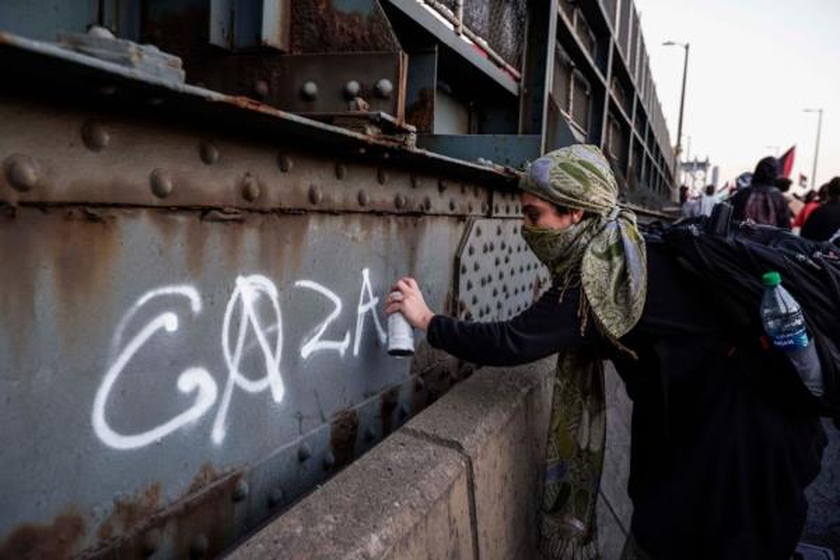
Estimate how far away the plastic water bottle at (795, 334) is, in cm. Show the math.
Edges: (770, 271), (817, 397)
Actual span: about 36.0 cm
Span in the image = sqrt((817 - 770)^2 + (397 - 271)^2) = 134 px
Focal length: about 630 px
Distance = focal length * actual span / span in the image = 630 * 36.0 / 134 = 169.3 cm
